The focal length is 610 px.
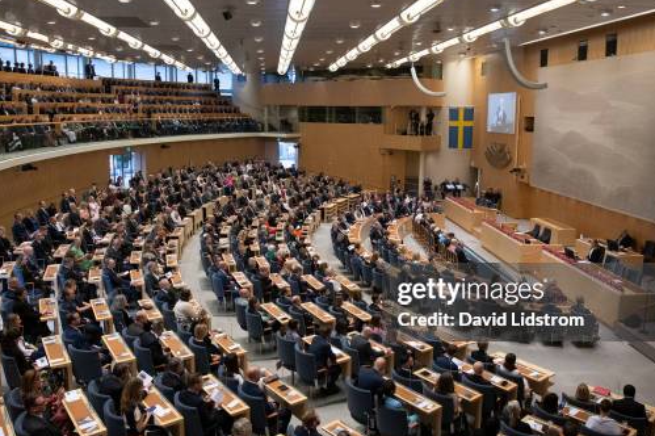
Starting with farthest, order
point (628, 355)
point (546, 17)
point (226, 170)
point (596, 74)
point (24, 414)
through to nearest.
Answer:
point (226, 170) → point (596, 74) → point (546, 17) → point (628, 355) → point (24, 414)

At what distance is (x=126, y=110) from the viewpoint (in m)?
29.2

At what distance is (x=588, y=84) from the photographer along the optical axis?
18.0 meters

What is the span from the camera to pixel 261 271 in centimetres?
1371

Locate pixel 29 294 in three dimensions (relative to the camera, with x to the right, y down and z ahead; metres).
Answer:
(-5.44, 1.40, 10.97)

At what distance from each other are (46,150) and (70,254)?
6212 millimetres

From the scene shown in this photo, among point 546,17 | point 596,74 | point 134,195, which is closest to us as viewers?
point 546,17

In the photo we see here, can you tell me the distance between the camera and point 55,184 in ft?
68.8

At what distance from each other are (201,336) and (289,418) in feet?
6.37

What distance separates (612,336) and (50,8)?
1344 cm

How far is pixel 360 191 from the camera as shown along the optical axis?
2858 centimetres

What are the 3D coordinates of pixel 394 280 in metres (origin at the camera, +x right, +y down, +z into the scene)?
(1.40, 1.31, 12.86)

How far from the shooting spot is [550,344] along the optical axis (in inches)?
463

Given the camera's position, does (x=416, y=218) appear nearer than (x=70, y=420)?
No

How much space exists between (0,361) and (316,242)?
44.4ft

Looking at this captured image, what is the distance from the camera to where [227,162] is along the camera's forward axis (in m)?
36.6

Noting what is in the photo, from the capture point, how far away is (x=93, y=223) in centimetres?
1682

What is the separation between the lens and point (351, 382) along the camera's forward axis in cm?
815

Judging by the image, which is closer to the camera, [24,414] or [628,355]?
[24,414]

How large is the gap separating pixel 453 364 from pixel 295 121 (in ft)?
103

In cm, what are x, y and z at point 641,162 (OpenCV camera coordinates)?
(799, -142, 1574)

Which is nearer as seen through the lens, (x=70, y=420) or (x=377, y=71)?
(x=70, y=420)

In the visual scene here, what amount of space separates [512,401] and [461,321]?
2342 mm
